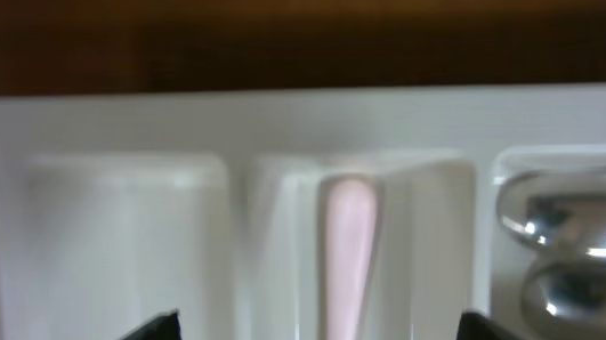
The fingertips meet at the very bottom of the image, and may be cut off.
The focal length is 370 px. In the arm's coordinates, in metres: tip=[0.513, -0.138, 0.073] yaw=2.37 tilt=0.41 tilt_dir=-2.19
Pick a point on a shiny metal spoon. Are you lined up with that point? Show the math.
Shiny metal spoon: at (603, 308)
Spot straight below the gripper: (330, 265)
Offset right in the picture ≈ 0.119 m
Offset up in the picture ≈ -0.015 m
Picture right, in the arm's axes = (cos(yaw), sin(yaw)) = (cos(2.37), sin(2.37)) = (-0.717, 0.697)
Picture up, in the arm's axes = (-sin(yaw), cos(yaw)) = (-0.697, -0.717)
Move = offset right × picture right + offset up × picture up = 0.119 × (-0.717, 0.697) + (-0.015) × (-0.697, -0.717) = (-0.075, 0.094) m
Goal = tip + move = (0.513, -0.138) + (-0.075, 0.094) = (0.438, -0.044) m
Length of the move = √((-0.075)² + 0.094²) = 0.120 m
Lined up (within 0.02 m)? 0.120 ≥ 0.02, so no
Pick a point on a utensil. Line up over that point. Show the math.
Utensil: at (352, 199)
Spot straight below the gripper: (330, 265)
Offset right in the picture ≈ 0.010 m
Offset up in the picture ≈ 0.031 m
Picture right, in the arm's axes = (cos(yaw), sin(yaw)) = (cos(2.37), sin(2.37)) = (-0.717, 0.697)
Picture up, in the arm's axes = (-sin(yaw), cos(yaw)) = (-0.697, -0.717)
Move = offset right × picture right + offset up × picture up = 0.010 × (-0.717, 0.697) + 0.031 × (-0.697, -0.717) = (-0.029, -0.015) m
Goal = tip + move = (0.513, -0.138) + (-0.029, -0.015) = (0.484, -0.153) m
Length of the move = √((-0.029)² + (-0.015)²) = 0.033 m
Lined up before the move (within 0.02 m)? 0.033 ≥ 0.02, so no
